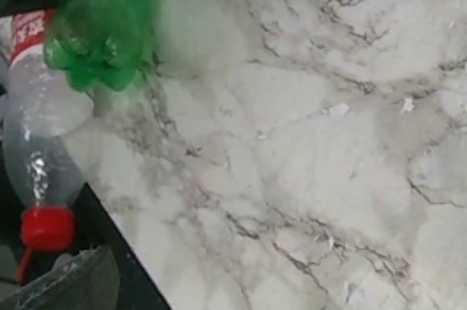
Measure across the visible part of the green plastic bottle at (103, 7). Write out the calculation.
True span: about 6.7 cm
Edge pixels: (60, 3), (158, 14)
Span in pixels = sqrt((158 - 60)^2 + (14 - 3)^2) = 99 px
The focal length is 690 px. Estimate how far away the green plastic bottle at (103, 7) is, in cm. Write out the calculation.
Distance = focal length * true span / span in pixels = 690 * 6.7 / 99 = 46.7 cm
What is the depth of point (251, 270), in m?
0.373
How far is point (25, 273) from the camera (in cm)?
49.5
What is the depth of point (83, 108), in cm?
48.7
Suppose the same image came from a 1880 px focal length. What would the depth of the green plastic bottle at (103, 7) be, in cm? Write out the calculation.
Distance = focal length * true span / span in pixels = 1880 * 6.7 / 99 = 127.2 cm
